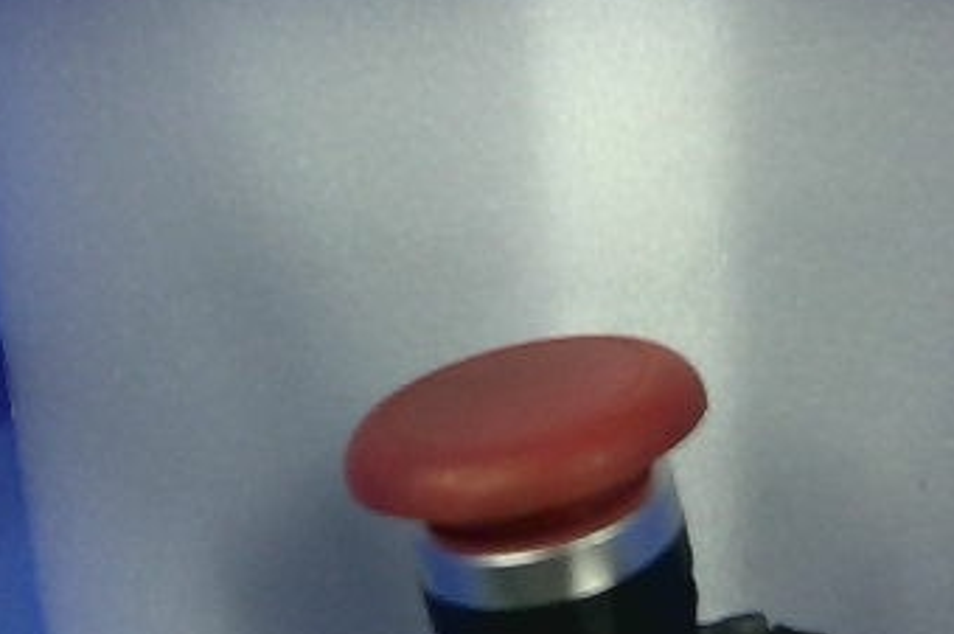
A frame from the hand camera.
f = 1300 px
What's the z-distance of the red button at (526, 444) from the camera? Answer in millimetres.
I'd estimate 139 mm.
